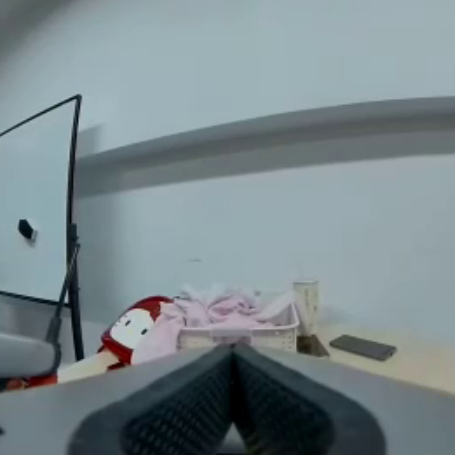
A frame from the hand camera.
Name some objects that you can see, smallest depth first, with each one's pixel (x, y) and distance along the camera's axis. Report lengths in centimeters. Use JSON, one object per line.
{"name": "white storage basket", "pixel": [281, 333], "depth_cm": 45.0}
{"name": "red plush toy", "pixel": [121, 339], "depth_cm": 55.4}
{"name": "dark gray smartphone", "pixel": [377, 351], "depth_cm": 55.5}
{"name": "pink cloth", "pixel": [227, 309], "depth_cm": 55.7}
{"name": "beige cup", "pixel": [307, 292], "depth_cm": 76.7}

